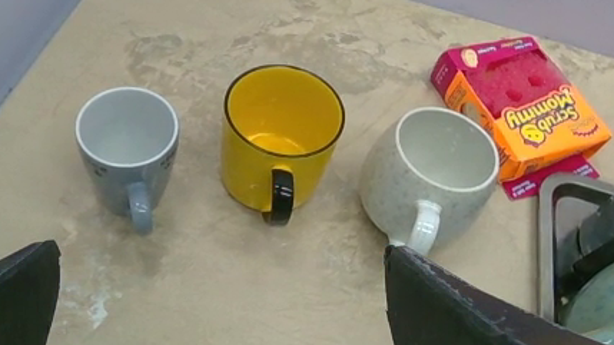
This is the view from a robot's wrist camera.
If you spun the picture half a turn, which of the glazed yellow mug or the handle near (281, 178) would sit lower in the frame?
The glazed yellow mug.

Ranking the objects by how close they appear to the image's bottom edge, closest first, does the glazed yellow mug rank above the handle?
No.

